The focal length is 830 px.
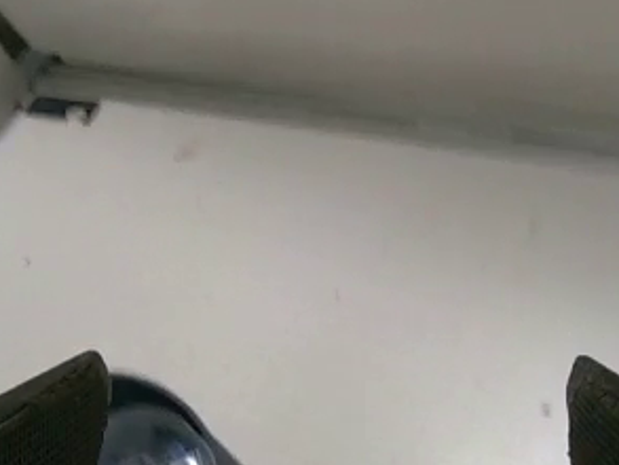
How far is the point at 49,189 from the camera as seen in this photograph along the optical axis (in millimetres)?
923

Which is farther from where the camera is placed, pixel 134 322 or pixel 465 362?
pixel 134 322

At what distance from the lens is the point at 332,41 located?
2.580ft

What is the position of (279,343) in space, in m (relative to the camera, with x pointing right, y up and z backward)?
(-0.024, -0.095, -0.704)

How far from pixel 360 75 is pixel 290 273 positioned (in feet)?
0.69

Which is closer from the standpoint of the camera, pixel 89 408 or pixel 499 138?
pixel 89 408

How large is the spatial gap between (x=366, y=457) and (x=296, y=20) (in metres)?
0.41

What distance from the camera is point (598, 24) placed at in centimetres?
62.5

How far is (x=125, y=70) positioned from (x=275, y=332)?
0.44 meters

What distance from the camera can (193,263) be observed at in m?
0.79

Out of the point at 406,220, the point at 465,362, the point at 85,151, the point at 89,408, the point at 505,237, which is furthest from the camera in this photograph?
the point at 85,151

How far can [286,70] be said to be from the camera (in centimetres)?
86.2

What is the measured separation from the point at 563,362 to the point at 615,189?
0.532 ft

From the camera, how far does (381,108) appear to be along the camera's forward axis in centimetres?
81.4

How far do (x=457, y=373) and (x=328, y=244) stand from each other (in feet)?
0.59

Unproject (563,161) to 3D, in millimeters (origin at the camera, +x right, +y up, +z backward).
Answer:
(219, 61, -704)

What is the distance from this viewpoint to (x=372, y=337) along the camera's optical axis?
0.68 meters

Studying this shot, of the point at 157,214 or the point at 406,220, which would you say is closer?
the point at 406,220

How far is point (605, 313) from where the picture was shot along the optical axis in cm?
61.3

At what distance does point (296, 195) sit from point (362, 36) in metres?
0.16

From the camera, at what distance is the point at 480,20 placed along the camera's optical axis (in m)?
0.68

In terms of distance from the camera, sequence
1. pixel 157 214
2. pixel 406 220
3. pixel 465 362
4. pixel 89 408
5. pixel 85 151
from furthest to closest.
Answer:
pixel 85 151
pixel 157 214
pixel 406 220
pixel 465 362
pixel 89 408

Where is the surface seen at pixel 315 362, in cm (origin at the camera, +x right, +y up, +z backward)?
(0.6, -10.8, -68.1)
